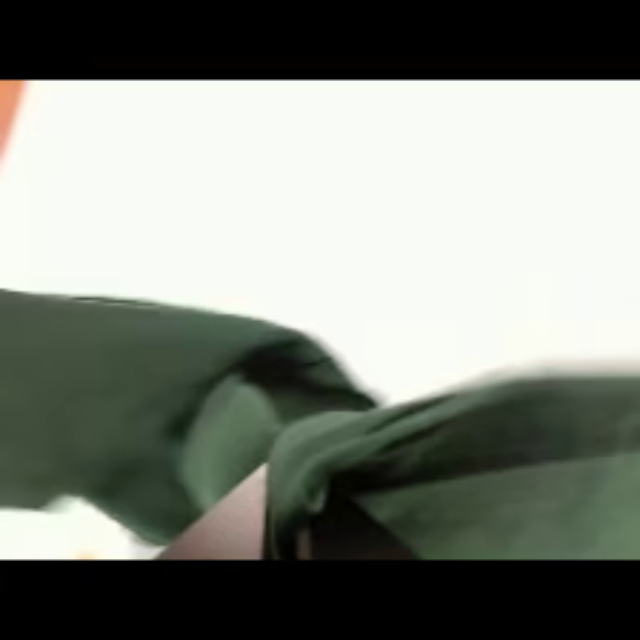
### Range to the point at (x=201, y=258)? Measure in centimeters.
Around 67.2 cm.

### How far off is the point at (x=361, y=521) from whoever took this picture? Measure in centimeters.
Roughly 15.0 cm from the viewpoint.

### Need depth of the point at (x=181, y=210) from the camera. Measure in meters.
About 0.703 m from the camera.

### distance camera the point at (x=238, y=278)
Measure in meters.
I'd say 0.642 m.

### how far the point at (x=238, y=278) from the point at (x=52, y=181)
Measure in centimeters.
Just about 33.9 cm.

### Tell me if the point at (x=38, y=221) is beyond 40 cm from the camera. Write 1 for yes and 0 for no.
1

